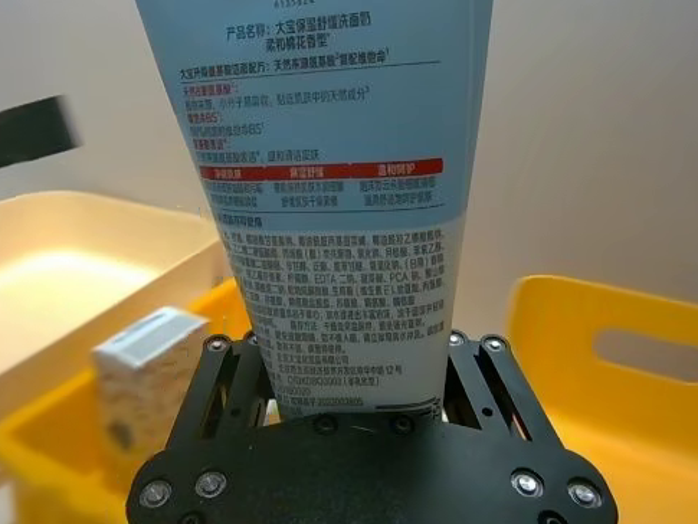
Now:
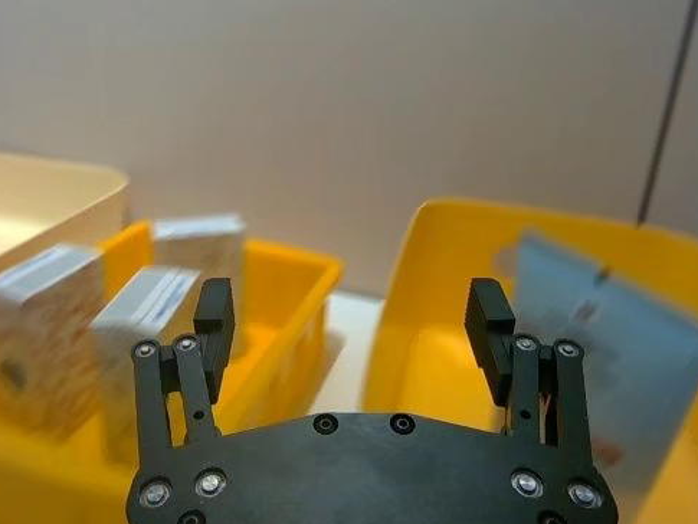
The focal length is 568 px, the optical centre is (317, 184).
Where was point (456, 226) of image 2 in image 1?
[552, 303]
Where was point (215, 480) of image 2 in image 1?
on the gripper
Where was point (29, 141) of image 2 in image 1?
[130, 189]
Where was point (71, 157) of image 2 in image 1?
[167, 206]
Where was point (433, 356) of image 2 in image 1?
hidden
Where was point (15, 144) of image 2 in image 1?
[117, 191]
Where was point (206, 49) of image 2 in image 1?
hidden
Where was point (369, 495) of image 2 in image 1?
moved
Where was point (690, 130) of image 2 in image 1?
out of view
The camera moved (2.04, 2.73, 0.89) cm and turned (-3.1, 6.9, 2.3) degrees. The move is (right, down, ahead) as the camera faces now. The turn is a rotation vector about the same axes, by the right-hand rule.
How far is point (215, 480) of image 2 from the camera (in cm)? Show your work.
Same point in image 1: it moves with the camera, so can't triangulate
Depth by eye ≈ 11.2 cm
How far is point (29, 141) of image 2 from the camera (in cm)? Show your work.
Same point in image 1: (130, 189)
Lens distortion: small
Without the rotation = (130, 189) rotated by (3.1, -6.9, -2.3) degrees = (50, 167)
Parallax in y = 167 − 141 = 26 px
Pixels from centre = 167 − 184 = -17 px
Depth = (focal length × move down − pixels from centre × move ahead) / parallax = (568 × 2.73 − (-17) × 0.89) / 26 = (1550.64 − (-15.13)) / 26 = 1565.77 / 26 = 60.2 cm
